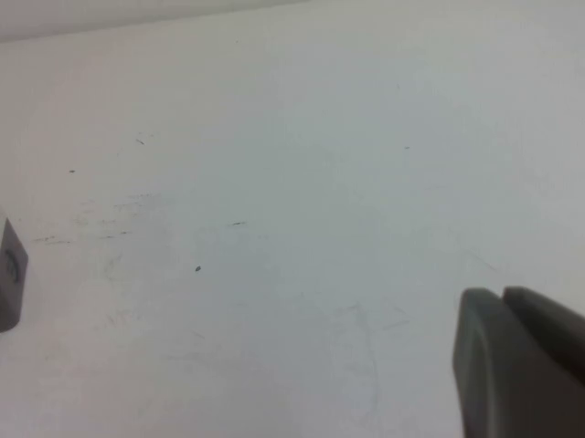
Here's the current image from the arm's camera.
Which one is more distant from the lens: point [417, 91] or point [272, 63]?
Options: point [417, 91] | point [272, 63]
-> point [272, 63]
Give me the depth of point [258, 378].
Options: 166 mm | 715 mm | 270 mm | 440 mm
-> 270 mm
Point [482, 114] closer than 300 mm to the lens?
Options: No | Yes
-> No
Tell me how far into the scene point [360, 139] sits, measured from the camera.
Options: 102 mm | 163 mm | 263 mm | 422 mm
-> 422 mm
Say whether point [68, 308] is located less than 700 mm from the camera that shot this.
Options: No | Yes
-> Yes
Give the 3D distance separating point [68, 308] and point [482, 114].
Options: 324 mm | 188 mm
-> 324 mm
What is the depth value of point [423, 262]?
Options: 180 mm | 315 mm
-> 315 mm
